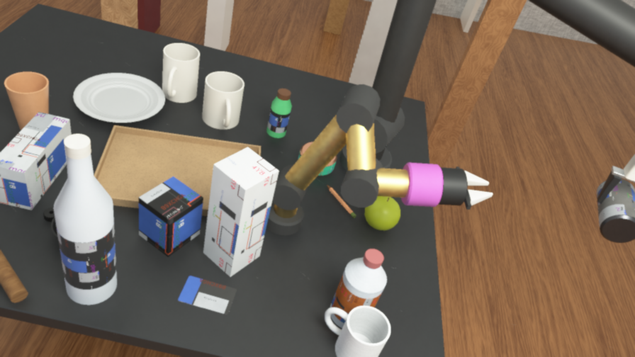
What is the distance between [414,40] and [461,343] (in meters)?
1.078

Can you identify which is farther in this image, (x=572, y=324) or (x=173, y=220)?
(x=572, y=324)

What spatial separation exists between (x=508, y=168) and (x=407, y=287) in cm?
167.2

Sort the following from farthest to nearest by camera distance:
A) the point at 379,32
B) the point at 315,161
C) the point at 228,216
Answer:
1. the point at 379,32
2. the point at 315,161
3. the point at 228,216

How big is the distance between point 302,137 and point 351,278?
0.514 metres

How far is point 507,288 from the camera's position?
1.909m

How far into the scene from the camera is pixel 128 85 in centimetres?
126.7

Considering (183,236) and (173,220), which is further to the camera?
(183,236)

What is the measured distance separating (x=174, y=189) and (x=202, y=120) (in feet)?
1.159

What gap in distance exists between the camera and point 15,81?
41.34 inches

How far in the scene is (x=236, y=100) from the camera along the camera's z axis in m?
1.195

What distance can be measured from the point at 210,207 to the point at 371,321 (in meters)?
0.324

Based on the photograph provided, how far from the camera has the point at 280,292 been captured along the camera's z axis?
92.8cm

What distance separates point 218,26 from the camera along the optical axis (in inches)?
98.30

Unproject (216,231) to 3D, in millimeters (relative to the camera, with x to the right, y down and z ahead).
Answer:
(-171, 91, 895)

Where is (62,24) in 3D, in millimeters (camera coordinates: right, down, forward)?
(-683, -412, 1414)

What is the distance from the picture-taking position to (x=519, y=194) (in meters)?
2.349

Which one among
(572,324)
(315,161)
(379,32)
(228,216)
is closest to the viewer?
(228,216)

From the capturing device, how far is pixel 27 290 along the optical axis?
829 millimetres

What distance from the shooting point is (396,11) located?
0.997 meters

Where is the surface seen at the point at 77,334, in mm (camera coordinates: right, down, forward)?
(-652, 425, 1437)

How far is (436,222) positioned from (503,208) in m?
0.357

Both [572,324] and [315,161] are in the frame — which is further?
[572,324]
